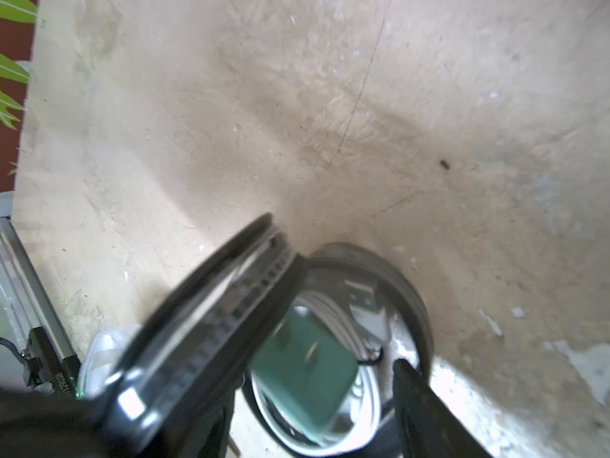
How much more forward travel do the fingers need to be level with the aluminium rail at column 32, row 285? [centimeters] 21 centimeters
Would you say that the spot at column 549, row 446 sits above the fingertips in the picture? no
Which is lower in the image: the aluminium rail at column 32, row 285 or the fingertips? the fingertips
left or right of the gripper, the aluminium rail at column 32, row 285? left
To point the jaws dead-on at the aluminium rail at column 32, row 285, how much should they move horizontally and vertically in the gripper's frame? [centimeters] left: 37 centimeters / down: 13 centimeters
